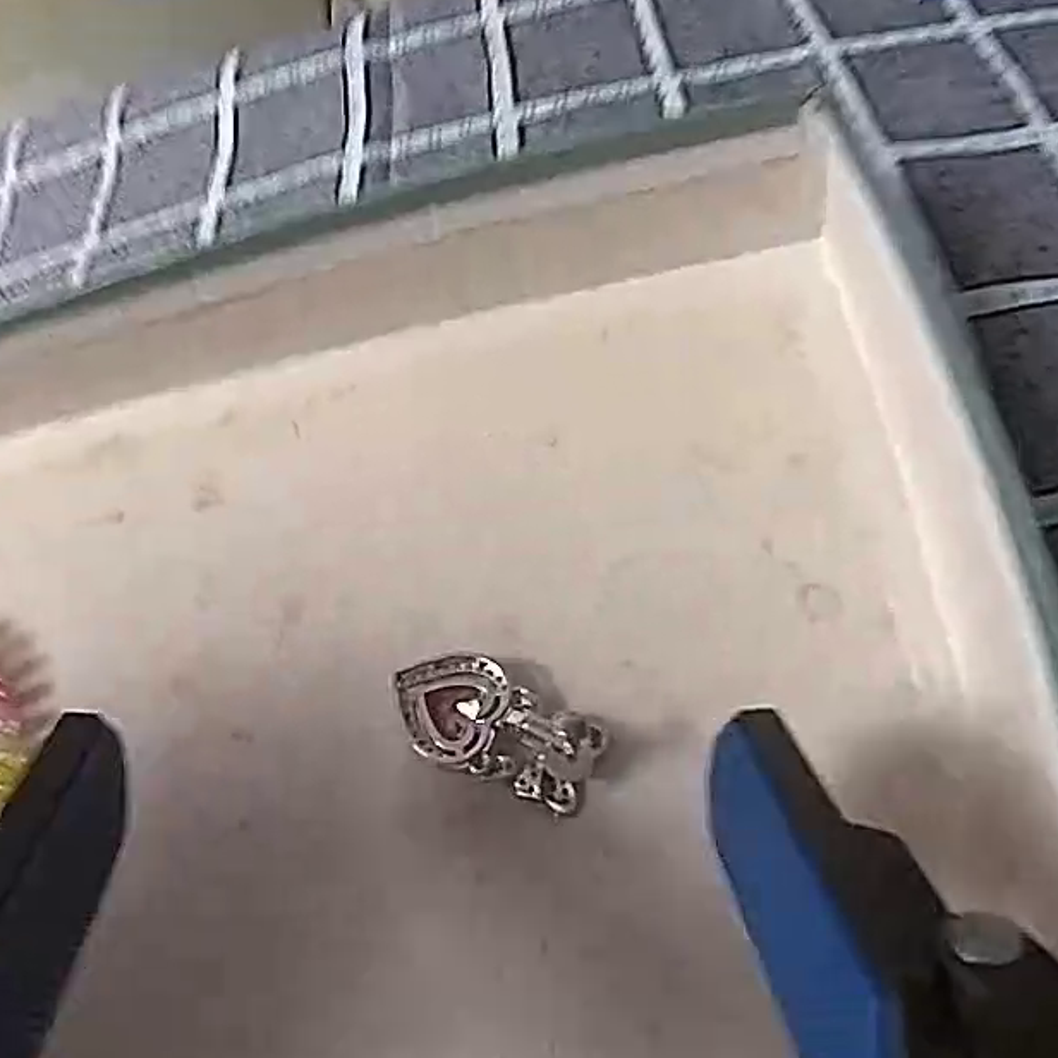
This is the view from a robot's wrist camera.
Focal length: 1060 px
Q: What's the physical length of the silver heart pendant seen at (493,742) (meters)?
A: Roughly 0.033 meters at its longest.
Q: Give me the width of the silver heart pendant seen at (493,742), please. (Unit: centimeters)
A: roughly 1.7 centimeters
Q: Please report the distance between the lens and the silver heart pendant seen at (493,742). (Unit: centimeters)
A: Around 15.2 centimeters.
